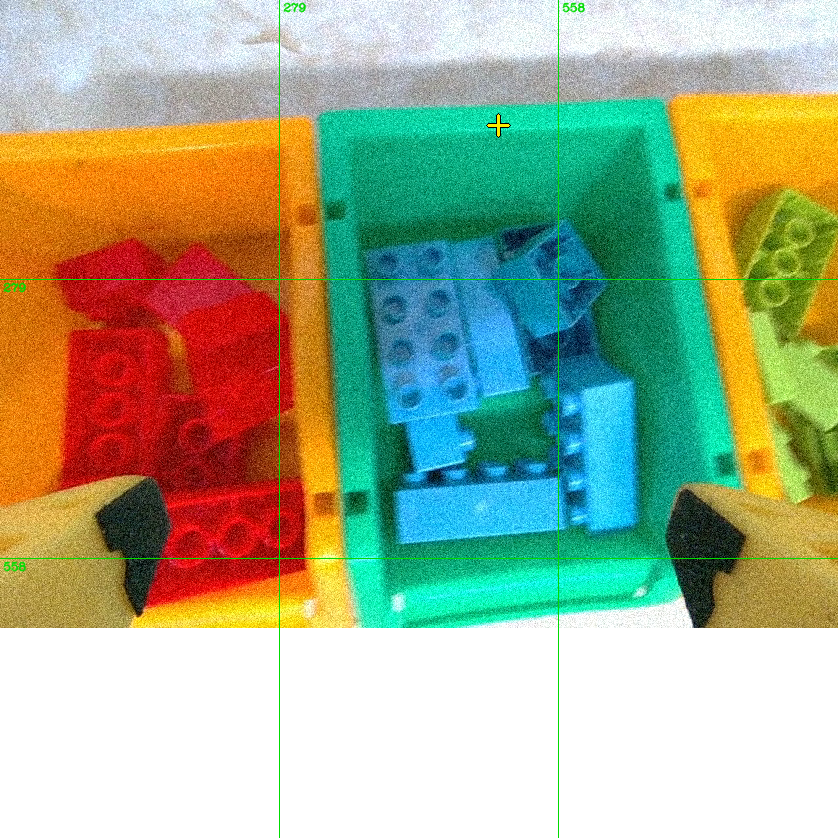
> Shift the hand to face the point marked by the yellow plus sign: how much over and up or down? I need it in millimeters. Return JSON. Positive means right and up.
{"right_mm": 28, "up_mm": 55}
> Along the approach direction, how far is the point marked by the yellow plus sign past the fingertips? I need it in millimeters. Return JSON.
{"result_mm": 114}
